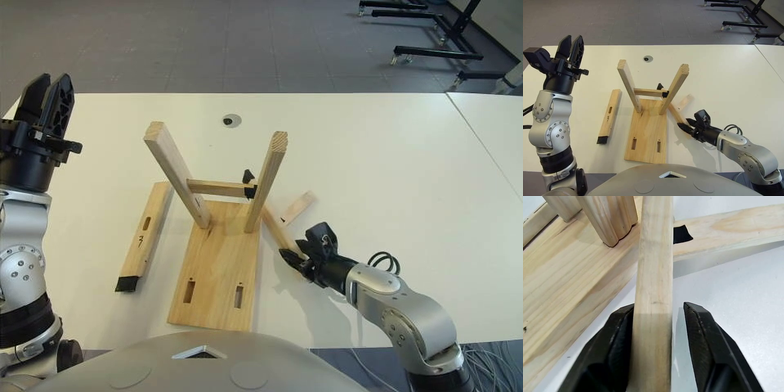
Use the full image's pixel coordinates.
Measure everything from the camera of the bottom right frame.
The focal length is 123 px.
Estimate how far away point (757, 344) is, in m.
0.10
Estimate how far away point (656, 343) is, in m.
0.07
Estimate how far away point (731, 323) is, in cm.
10.5
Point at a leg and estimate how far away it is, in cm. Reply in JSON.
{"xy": [654, 277], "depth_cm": 8.2}
